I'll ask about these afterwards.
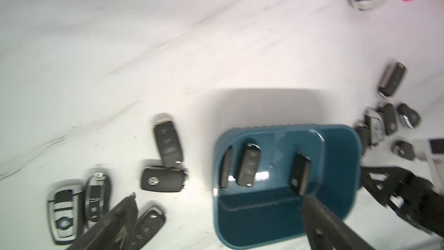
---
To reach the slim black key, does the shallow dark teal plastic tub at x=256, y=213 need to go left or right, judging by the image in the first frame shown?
Left.
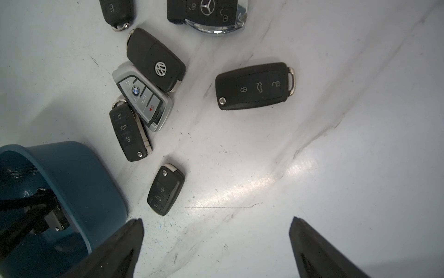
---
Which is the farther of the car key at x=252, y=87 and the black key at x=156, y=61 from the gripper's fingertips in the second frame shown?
The black key.
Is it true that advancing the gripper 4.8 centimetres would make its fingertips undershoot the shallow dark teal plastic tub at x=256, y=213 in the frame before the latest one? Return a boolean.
True
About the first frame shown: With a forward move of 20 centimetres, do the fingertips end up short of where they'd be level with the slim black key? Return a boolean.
False
